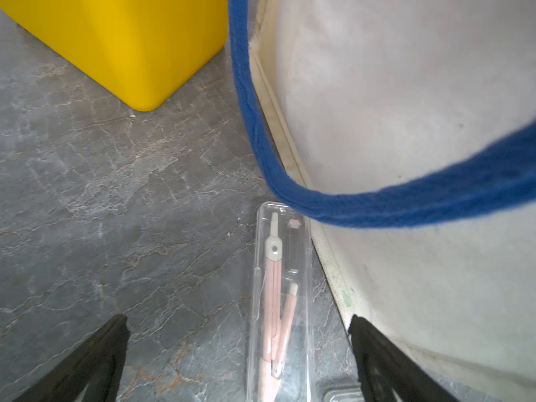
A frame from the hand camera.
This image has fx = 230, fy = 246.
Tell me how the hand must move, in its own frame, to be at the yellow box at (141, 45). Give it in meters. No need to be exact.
left 0.07, up 0.11, forward 0.13

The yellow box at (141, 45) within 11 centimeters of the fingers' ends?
no

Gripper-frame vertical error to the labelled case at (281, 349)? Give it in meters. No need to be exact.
down 0.07

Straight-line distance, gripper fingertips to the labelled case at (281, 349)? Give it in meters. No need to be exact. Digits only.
0.09

